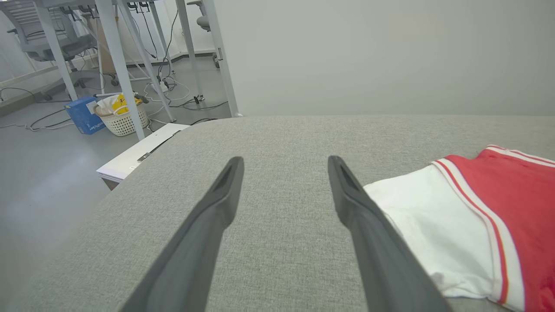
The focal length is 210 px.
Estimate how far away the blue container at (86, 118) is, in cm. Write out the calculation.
Actual size ≈ 21.7 cm
Opposite edges: (78, 99), (93, 132)
Size in the image = sqrt((93 - 78)^2 + (132 - 99)^2) = 36 px
Distance = focal length * actual size / size in the image = 210 * 21.7 / 36 = 126.6 cm
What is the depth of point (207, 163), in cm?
32.1
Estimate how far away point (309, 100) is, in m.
0.650
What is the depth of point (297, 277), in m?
0.174
